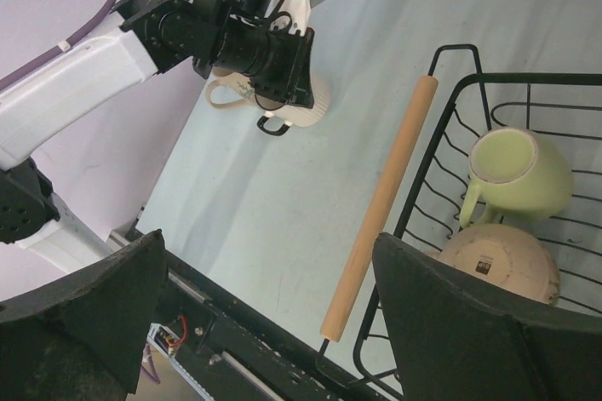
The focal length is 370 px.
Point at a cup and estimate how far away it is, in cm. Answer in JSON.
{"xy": [520, 173], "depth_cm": 32.1}
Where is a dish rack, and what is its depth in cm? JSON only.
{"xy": [563, 105], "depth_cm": 43.4}
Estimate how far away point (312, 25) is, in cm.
72.5
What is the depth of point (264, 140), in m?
0.696
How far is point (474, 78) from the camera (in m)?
0.353
